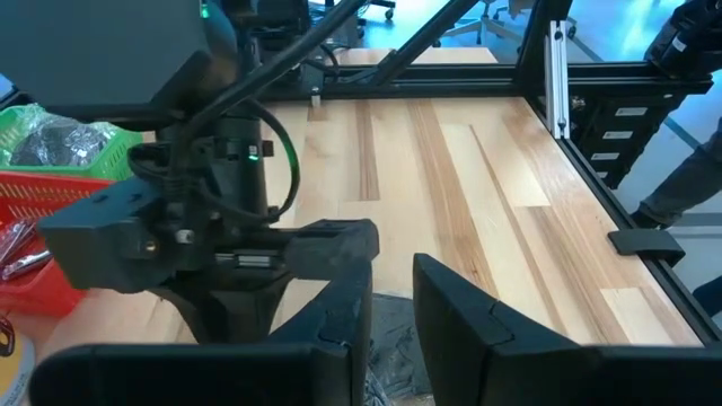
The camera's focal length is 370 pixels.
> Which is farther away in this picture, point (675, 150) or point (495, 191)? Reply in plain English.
Point (675, 150) is further.
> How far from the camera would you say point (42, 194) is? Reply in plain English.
Its depth is about 33.4 centimetres.
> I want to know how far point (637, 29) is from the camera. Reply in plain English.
I'd say 279.5 centimetres.
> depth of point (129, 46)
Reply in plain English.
Around 11.3 centimetres.
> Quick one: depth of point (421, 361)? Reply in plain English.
That's 25.6 centimetres.
